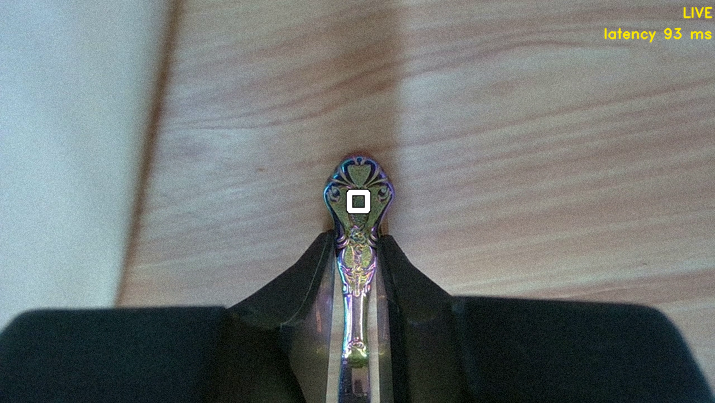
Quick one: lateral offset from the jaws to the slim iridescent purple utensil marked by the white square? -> Right 0.003 m
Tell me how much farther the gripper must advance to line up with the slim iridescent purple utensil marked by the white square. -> Approximately 0.006 m
